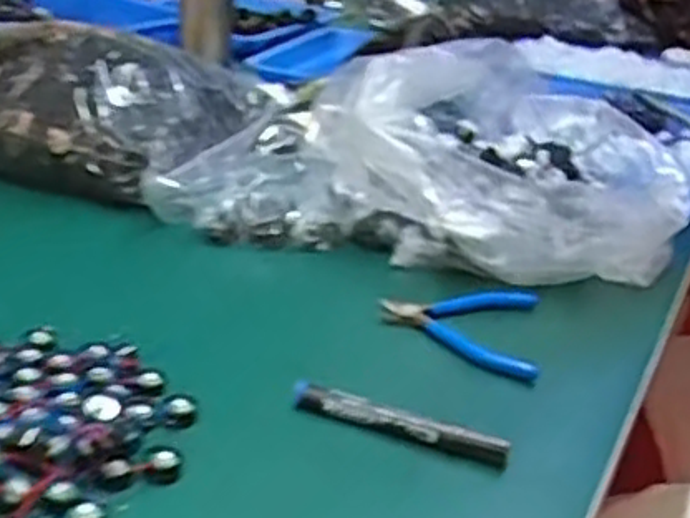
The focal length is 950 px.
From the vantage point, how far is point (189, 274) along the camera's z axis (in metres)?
0.80

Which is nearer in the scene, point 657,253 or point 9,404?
point 9,404

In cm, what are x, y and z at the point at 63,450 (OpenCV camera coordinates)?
(-14.5, 9.9, 49.0)

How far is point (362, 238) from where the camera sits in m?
0.83

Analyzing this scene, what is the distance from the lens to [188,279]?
0.80m

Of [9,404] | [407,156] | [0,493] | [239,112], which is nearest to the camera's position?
[0,493]

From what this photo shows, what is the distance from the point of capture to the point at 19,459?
46.9 cm

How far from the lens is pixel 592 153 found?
3.034 ft

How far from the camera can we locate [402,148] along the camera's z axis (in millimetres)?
744

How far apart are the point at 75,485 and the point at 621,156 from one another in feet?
2.02

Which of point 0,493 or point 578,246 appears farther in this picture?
point 578,246

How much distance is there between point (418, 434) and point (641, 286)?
0.33 metres

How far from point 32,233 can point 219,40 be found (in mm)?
438

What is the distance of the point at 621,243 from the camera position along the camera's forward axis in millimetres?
788

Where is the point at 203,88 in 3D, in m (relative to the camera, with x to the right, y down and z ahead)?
(-0.130, -0.156, 0.868)

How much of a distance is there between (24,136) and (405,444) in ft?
1.54

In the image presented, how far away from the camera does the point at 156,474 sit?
0.50 meters

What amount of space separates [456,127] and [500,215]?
0.19 metres

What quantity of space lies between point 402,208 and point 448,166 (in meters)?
0.05

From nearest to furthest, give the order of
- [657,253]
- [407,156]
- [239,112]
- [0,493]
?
1. [0,493]
2. [407,156]
3. [657,253]
4. [239,112]

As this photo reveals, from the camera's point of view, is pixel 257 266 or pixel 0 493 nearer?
pixel 0 493

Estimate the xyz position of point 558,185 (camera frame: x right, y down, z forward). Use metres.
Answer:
(0.177, -0.061, 0.784)

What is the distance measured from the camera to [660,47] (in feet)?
5.30
